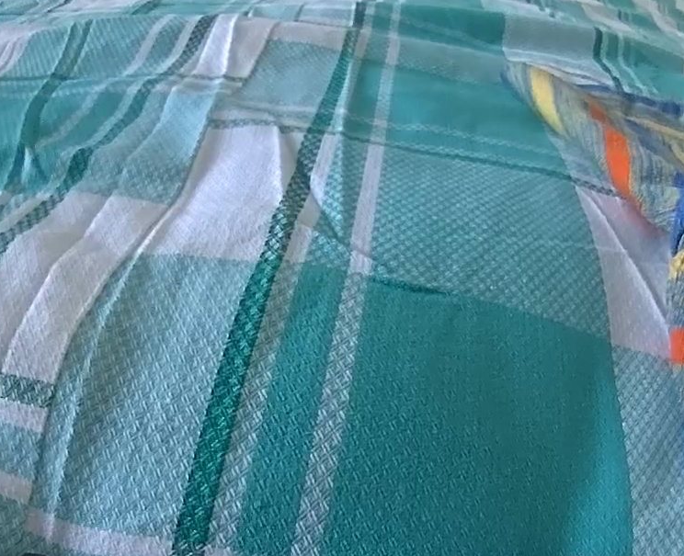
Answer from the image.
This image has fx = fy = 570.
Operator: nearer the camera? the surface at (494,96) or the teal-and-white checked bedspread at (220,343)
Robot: The teal-and-white checked bedspread at (220,343), it seems.
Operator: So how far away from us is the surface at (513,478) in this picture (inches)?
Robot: It's about 3.9 in away.
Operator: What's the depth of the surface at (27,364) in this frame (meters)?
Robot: Approximately 0.105 m.
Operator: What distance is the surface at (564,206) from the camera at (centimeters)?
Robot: It's about 17.9 cm away.
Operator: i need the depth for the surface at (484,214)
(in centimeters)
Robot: About 16.6 cm from the camera.
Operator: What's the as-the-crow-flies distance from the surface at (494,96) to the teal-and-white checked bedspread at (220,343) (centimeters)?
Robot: 19.1 cm or so.
